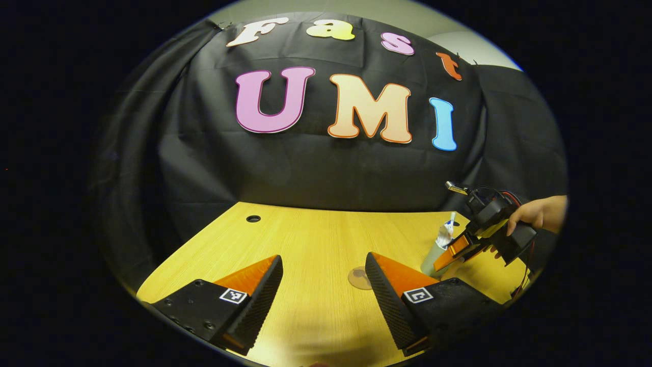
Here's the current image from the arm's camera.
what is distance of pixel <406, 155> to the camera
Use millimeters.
596 mm

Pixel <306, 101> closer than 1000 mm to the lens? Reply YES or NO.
YES

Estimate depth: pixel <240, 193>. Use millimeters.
620 mm

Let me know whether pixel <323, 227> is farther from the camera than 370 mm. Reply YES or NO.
YES

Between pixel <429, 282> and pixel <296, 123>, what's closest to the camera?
pixel <429, 282>

